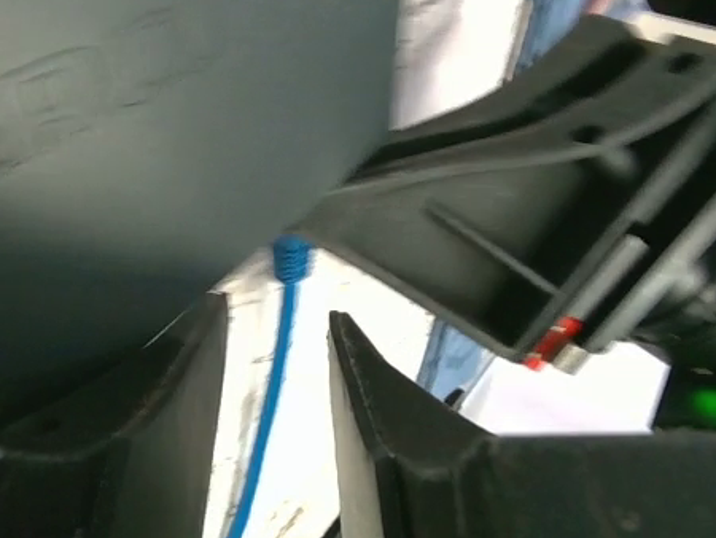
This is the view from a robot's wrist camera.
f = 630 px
[request] depth from camera for the point at (258, 354)
[reply] 205 millimetres
[request] How far does the camera sit from the point at (513, 191)?
[reply] 173 millimetres
[request] For this image, is the point at (326, 263) less than 380 millimetres away from the camera?
[reply] yes
[request] Of the point at (398, 268) and the point at (147, 218), is the latter farther from the camera?
[reply] no
[request] Please report the distance between the lens and the point at (708, 347).
[reply] 240 millimetres
[request] what depth is the point at (112, 249) at
[reply] 88 millimetres
[request] What is the distance between the point at (112, 249) and the point at (708, 347), measured point to point?
[reply] 225 millimetres
